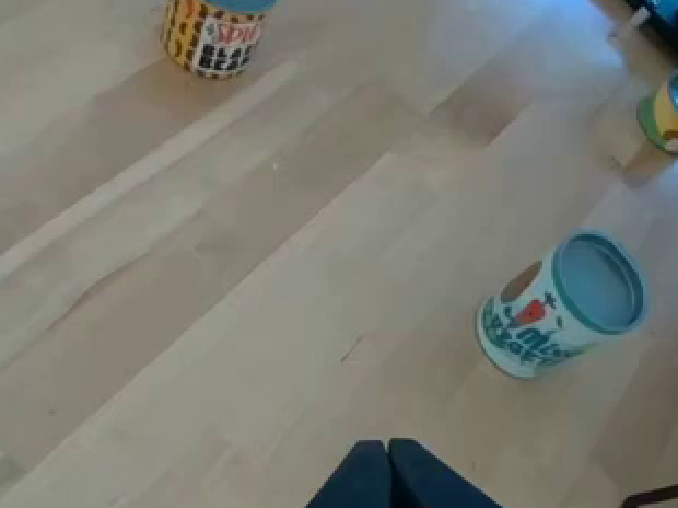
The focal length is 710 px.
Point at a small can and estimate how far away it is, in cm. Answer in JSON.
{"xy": [571, 303], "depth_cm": 39.9}
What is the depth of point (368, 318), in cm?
44.0
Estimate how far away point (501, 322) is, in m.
0.44
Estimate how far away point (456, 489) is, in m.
0.09
